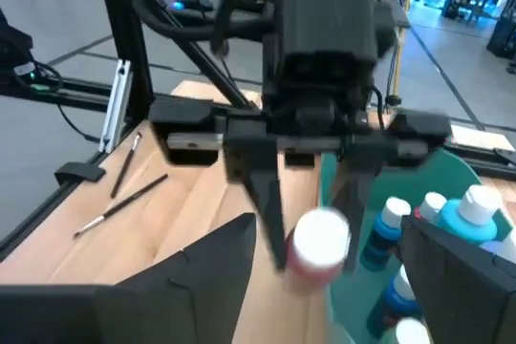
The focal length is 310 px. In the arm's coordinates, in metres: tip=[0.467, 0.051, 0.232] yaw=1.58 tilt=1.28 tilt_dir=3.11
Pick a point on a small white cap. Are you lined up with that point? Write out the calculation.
Small white cap: pixel (321, 233)
Spot straight below the gripper: below the picture
Gap right in the picture ~ 0.002 m
Gap up in the picture ~ 0.024 m
Picture right, in the arm's axes = (cos(yaw), sin(yaw)) = (cos(1.58), sin(1.58)) = (-0.009, 1.000)
Picture up, in the arm's axes = (-sin(yaw), cos(yaw)) = (-1.000, -0.009)
Move = gap right * picture right + gap up * picture up = 0.002 * (-0.009, 1.000) + 0.024 * (-1.000, -0.009) = (-0.024, 0.002) m
New position = tip + move = (0.467, 0.051) + (-0.024, 0.002) = (0.443, 0.053) m
Distance to move = sqrt((-0.024)**2 + 0.002**2) = 0.024 m
Lined up (within 0.02 m)? 0.024 >= 0.02, so no
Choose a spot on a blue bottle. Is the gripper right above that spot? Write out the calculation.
Blue bottle: pixel (465, 214)
Spot straight below the gripper: below the picture
Gap right in the picture ~ 0.145 m
Gap up in the picture ~ 0.116 m
Picture right, in the arm's axes = (cos(yaw), sin(yaw)) = (cos(1.58), sin(1.58)) = (-0.009, 1.000)
Picture up, in the arm's axes = (-sin(yaw), cos(yaw)) = (-1.000, -0.009)
Move = gap right * picture right + gap up * picture up = 0.145 * (-0.009, 1.000) + 0.116 * (-1.000, -0.009) = (-0.117, 0.144) m
New position = tip + move = (0.467, 0.051) + (-0.117, 0.144) = (0.350, 0.195) m
Distance to move = sqrt((-0.117)**2 + 0.144**2) = 0.186 m
Lined up (within 0.02 m)? 0.186 >= 0.02, so no
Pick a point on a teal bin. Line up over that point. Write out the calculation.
Teal bin: pixel (444, 176)
Spot straight below the gripper: below the picture
Gap right in the picture ~ 0.199 m
Gap up in the picture ~ 0.247 m
Picture right, in the arm's axes = (cos(yaw), sin(yaw)) = (cos(1.58), sin(1.58)) = (-0.009, 1.000)
Picture up, in the arm's axes = (-sin(yaw), cos(yaw)) = (-1.000, -0.009)
Move = gap right * picture right + gap up * picture up = 0.199 * (-0.009, 1.000) + 0.247 * (-1.000, -0.009) = (-0.249, 0.197) m
New position = tip + move = (0.467, 0.051) + (-0.249, 0.197) = (0.218, 0.248) m
Distance to move = sqrt((-0.249)**2 + 0.197**2) = 0.318 m
Lined up before moving (within 0.02 m)? 0.318 >= 0.02, so no
